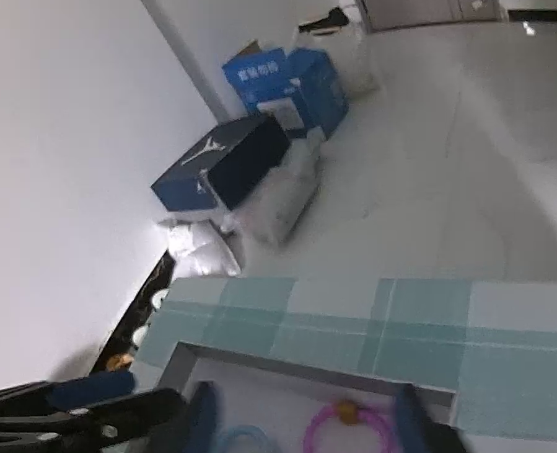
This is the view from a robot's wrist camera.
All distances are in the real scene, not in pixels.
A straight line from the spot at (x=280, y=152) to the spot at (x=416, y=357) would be 953 millimetres long.
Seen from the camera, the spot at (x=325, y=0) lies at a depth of 1878 millimetres.
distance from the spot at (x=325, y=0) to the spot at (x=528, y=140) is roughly 1467 millimetres
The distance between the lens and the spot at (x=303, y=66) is 1223 millimetres.
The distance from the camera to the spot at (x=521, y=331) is 201 millimetres.
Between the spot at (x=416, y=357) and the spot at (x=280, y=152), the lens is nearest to the spot at (x=416, y=357).
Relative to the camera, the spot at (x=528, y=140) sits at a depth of 921 millimetres.
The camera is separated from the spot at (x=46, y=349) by 830 millimetres.
